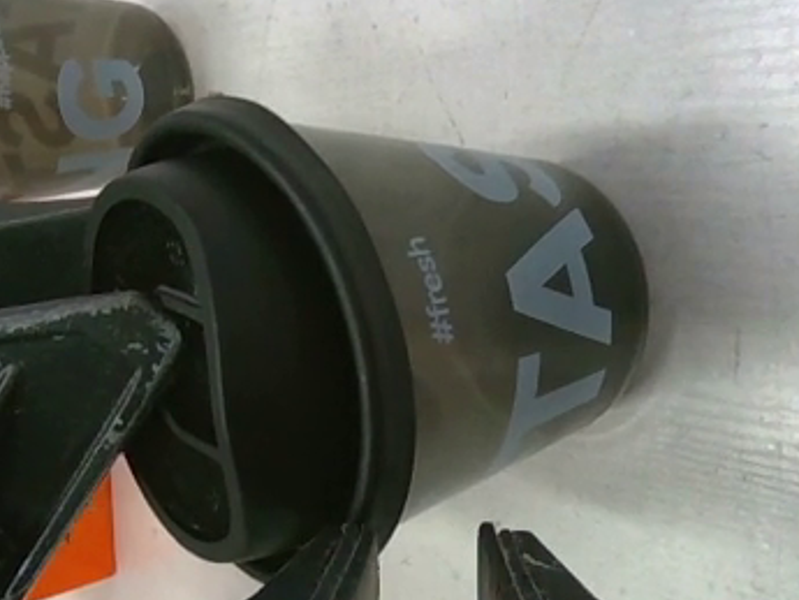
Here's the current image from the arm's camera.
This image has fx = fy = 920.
forward reach from the fingertips to the lidless dark cup at (22, 91) (inches): 7
